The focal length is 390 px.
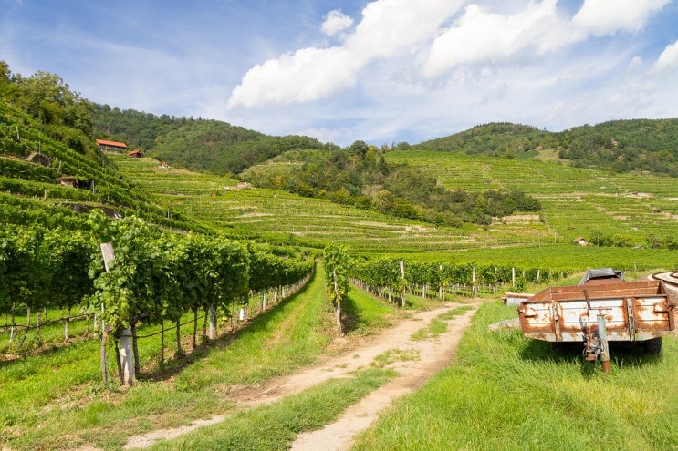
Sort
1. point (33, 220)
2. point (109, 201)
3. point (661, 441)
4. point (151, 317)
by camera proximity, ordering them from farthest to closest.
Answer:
1. point (109, 201)
2. point (33, 220)
3. point (151, 317)
4. point (661, 441)

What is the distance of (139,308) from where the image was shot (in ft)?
28.7

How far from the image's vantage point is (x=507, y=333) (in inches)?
407

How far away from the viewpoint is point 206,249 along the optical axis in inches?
501

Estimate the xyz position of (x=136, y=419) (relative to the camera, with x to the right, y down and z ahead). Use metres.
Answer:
(-3.18, 3.05, 6.12)

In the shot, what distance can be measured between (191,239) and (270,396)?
241 inches

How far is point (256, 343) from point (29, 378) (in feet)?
19.0

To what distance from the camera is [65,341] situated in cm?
1169

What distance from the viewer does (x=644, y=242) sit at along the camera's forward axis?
248 ft

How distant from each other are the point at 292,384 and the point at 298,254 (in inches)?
1937

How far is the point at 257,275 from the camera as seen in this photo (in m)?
20.1

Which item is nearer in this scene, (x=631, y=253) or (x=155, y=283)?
(x=155, y=283)

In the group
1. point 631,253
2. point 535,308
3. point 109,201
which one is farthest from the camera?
point 631,253

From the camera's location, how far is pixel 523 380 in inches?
263

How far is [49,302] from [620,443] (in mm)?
14122

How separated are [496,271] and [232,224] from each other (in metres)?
47.1

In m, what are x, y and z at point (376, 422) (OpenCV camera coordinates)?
(0.56, 2.95, 5.84)

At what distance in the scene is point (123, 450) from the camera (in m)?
5.04

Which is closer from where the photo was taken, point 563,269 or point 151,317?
point 151,317

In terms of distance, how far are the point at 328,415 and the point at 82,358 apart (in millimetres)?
7174

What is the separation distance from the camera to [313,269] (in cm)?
5312

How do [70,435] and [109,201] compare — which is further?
[109,201]

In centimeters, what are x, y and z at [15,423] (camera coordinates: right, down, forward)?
(-482, 294, 580)
